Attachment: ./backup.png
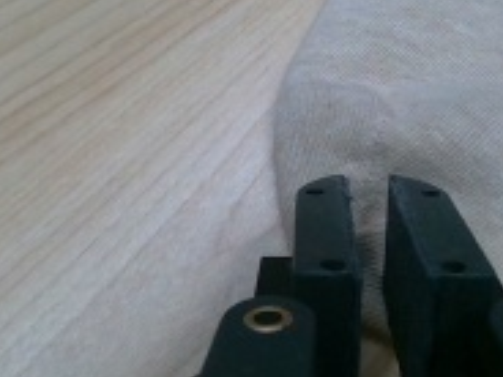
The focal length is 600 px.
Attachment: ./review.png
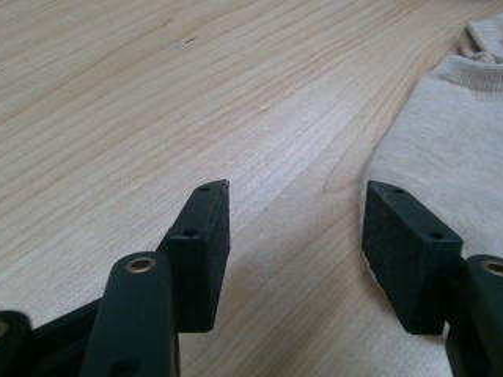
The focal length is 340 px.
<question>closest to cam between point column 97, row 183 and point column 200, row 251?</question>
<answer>point column 200, row 251</answer>
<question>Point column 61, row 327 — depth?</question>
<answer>6.3 centimeters</answer>
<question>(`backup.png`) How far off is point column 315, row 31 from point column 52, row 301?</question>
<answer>8.1 centimeters</answer>
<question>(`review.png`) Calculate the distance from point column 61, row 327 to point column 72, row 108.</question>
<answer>12.0 centimeters</answer>
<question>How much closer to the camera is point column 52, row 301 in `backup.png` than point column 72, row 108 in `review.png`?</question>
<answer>4.0 centimeters</answer>
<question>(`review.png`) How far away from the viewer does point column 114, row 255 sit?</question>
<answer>12.3 centimeters</answer>
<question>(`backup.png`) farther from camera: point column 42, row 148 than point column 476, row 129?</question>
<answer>yes</answer>
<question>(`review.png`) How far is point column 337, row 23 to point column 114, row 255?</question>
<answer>16.3 centimeters</answer>
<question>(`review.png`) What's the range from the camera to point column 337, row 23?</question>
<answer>18.6 centimeters</answer>
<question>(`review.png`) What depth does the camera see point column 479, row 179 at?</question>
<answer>13.1 centimeters</answer>
